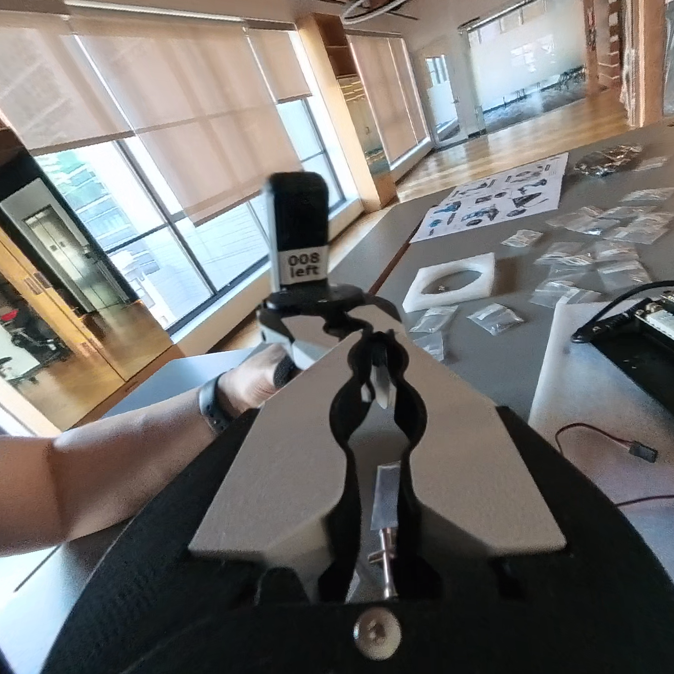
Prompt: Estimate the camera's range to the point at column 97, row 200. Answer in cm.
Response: 362.8 cm

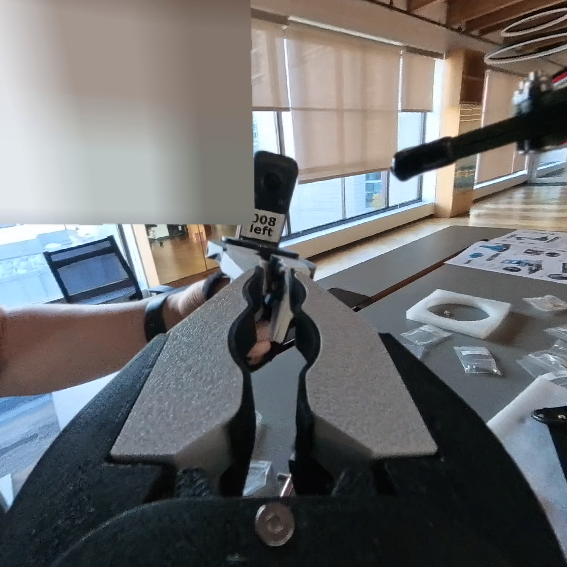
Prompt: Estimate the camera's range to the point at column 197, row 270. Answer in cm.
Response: 309.6 cm

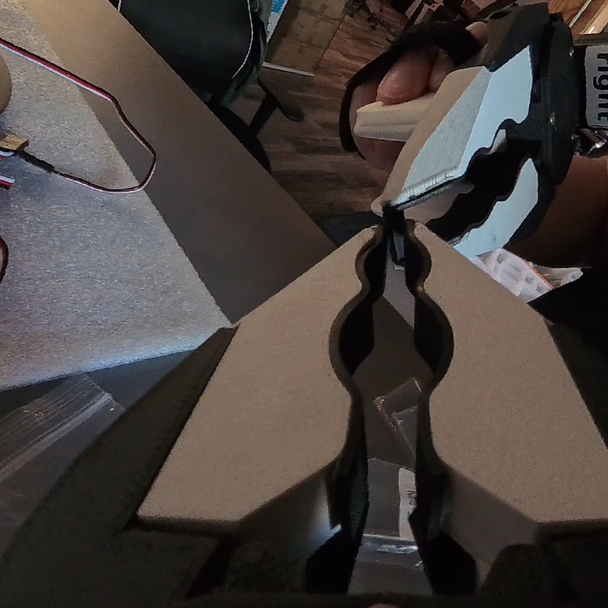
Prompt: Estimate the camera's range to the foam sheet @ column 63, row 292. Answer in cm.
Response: 21.5 cm

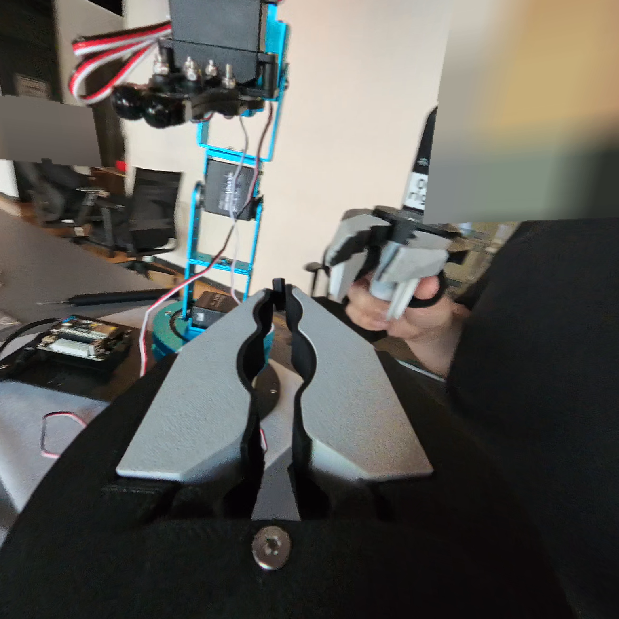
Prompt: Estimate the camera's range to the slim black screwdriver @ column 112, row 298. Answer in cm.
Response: 46.1 cm

